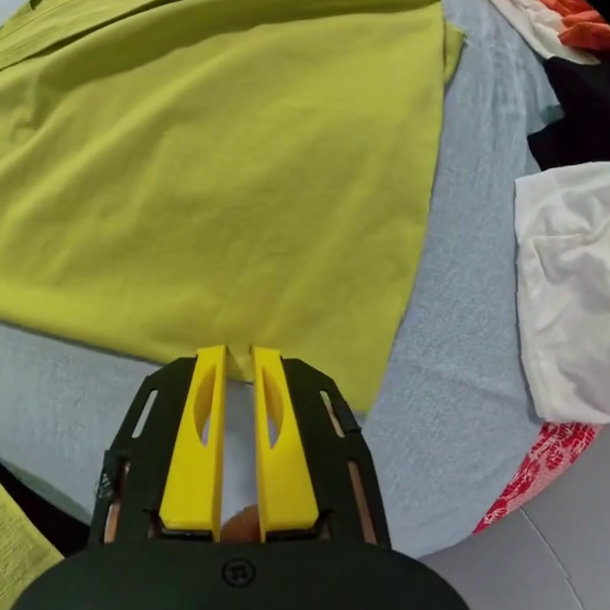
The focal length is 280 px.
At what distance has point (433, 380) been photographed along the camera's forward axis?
0.769 feet

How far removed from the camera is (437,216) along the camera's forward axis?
218 mm

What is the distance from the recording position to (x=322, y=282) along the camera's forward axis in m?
0.215

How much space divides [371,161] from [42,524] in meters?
0.610

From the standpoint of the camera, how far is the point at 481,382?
238 millimetres

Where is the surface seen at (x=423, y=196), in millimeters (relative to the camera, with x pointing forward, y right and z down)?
(212, 96, -89)

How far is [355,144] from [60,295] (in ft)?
0.963

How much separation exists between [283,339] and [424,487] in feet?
0.755

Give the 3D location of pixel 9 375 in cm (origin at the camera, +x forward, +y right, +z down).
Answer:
(20.2, -36.2, 6.7)

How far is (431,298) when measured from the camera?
0.226 meters

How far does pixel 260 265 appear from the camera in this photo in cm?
21.2

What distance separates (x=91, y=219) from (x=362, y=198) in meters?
0.229

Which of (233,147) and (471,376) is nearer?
(233,147)

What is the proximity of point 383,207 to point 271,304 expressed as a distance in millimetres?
115

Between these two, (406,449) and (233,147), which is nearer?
(233,147)

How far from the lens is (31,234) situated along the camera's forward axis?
0.190m

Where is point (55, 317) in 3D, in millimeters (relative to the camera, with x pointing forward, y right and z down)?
(202, -244, 0)

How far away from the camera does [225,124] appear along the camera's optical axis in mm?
197

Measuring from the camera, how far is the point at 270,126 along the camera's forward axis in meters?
0.200

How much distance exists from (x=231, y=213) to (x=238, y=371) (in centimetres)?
12.5
